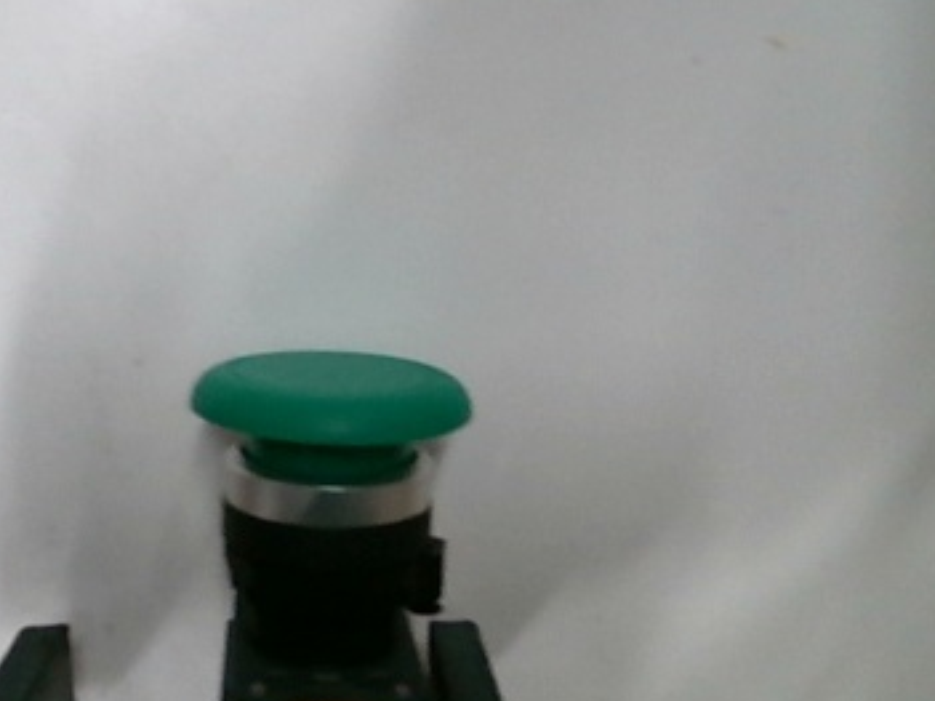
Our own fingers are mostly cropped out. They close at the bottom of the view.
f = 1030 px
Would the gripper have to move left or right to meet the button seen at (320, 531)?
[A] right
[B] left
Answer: [A]
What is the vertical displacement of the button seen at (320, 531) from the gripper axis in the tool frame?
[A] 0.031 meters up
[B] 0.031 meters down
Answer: [A]
